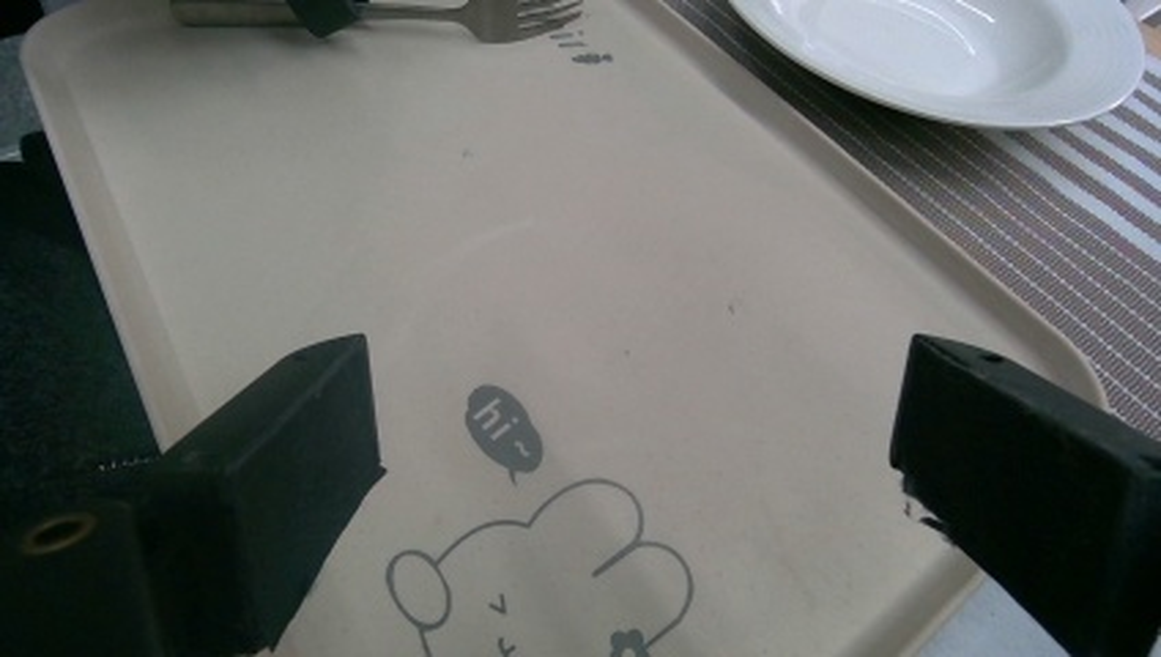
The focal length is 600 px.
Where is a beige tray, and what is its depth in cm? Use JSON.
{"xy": [595, 239], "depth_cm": 22.7}
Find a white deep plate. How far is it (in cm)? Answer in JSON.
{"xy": [973, 61], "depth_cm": 30.1}
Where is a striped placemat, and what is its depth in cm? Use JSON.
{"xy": [1041, 198], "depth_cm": 26.6}
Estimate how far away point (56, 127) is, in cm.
22.4
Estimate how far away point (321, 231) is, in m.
0.219
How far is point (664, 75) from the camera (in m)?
0.281
